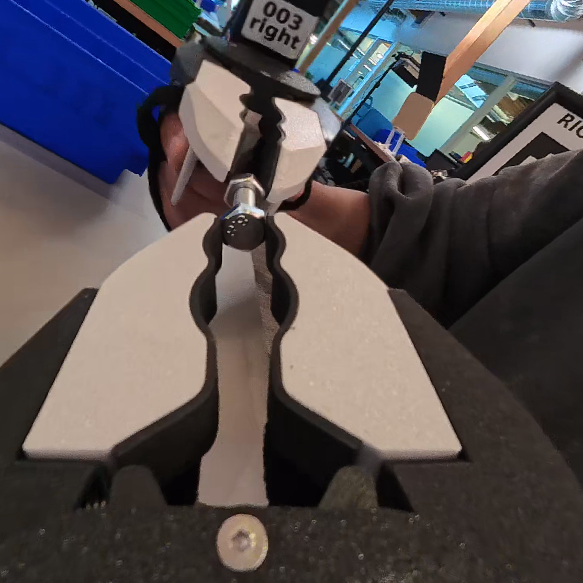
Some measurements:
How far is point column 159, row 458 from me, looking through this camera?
0.069m.

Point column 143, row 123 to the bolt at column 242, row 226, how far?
0.107m.

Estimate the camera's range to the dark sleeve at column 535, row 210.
0.427m.

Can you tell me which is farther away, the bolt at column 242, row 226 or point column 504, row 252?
Point column 504, row 252.

